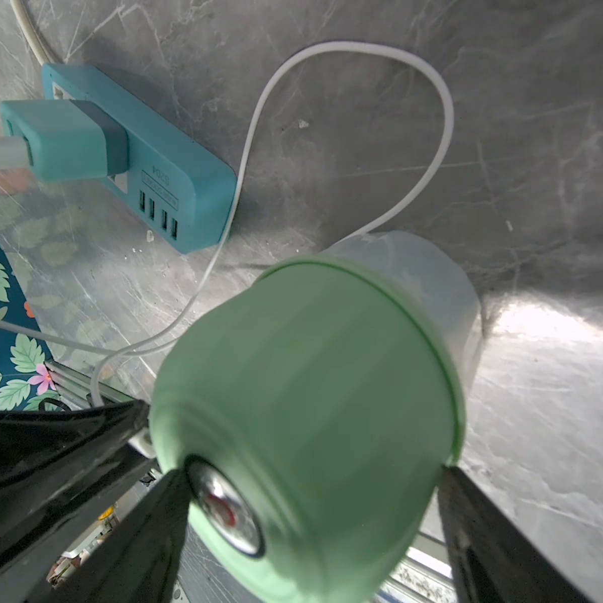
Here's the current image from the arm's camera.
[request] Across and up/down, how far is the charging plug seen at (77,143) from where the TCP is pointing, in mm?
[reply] Left: 123mm, up: 75mm
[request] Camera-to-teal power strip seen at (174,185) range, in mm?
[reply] 181mm
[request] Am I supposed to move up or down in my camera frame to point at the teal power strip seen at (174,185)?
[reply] Up
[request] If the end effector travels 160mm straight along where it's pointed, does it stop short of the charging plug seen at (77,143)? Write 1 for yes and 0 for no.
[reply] 0
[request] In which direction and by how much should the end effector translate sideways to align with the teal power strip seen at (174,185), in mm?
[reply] Left: 72mm
